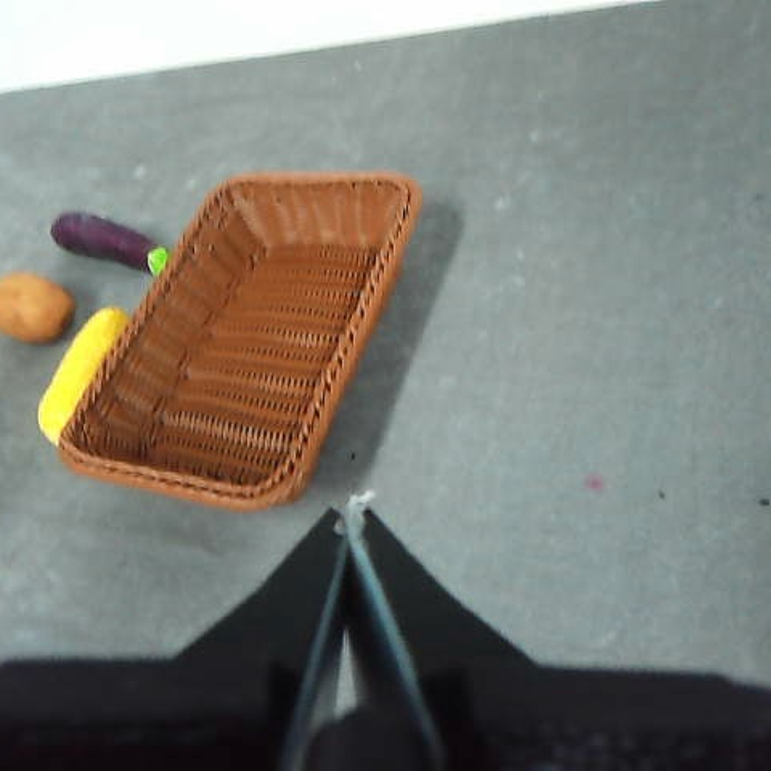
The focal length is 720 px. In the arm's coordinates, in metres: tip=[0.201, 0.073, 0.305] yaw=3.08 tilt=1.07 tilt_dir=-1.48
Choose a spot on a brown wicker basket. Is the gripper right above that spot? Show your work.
Brown wicker basket: at (211, 402)
Spot straight below the gripper: below the picture
Offset right in the picture ≈ -0.194 m
Offset up in the picture ≈ 0.273 m
Picture right, in the arm's axes = (cos(yaw), sin(yaw)) = (cos(3.08), sin(3.08)) = (-0.998, 0.062)
Picture up, in the arm's axes = (-sin(yaw), cos(yaw)) = (-0.062, -0.998)
Move = offset right × picture right + offset up × picture up = -0.194 × (-0.998, 0.062) + 0.273 × (-0.062, -0.998) = (0.177, -0.284) m
Target = tip + move = (0.201, 0.073) + (0.177, -0.284) = (0.378, -0.211) m
Length of the move = √(0.177² + (-0.284)²) = 0.335 m
Lined up (within 0.02 m)? 0.335 ≥ 0.02, so no
